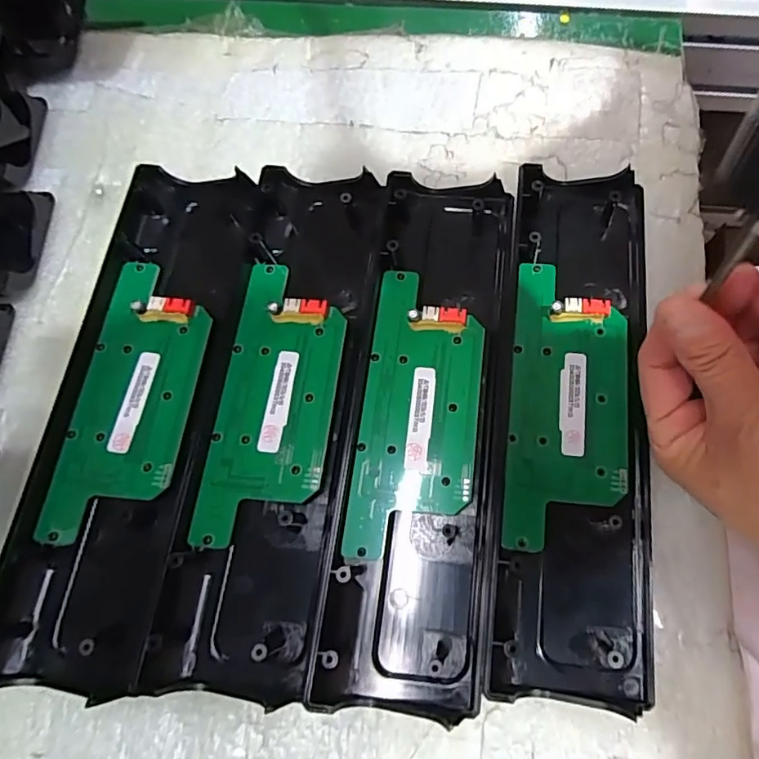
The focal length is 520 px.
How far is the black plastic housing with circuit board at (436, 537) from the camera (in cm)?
24.5
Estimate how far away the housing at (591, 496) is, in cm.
24.0
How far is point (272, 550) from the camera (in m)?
0.238
